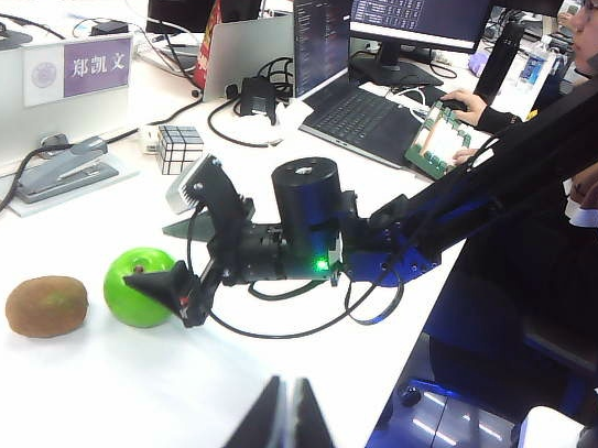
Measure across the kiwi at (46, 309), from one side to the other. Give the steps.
Real span: about 5.8 cm
Opposite edges: (46, 276), (46, 337)
Span in the image = 337 - 276 = 61 px
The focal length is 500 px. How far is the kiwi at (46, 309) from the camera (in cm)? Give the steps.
Depth = focal length * real span / span in the image = 500 * 5.8 / 61 = 47.5 cm
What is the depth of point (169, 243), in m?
0.655
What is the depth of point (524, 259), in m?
1.032
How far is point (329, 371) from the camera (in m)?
0.553
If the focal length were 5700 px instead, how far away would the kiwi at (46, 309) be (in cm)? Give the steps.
Depth = focal length * real span / span in the image = 5700 * 5.8 / 61 = 542.0 cm
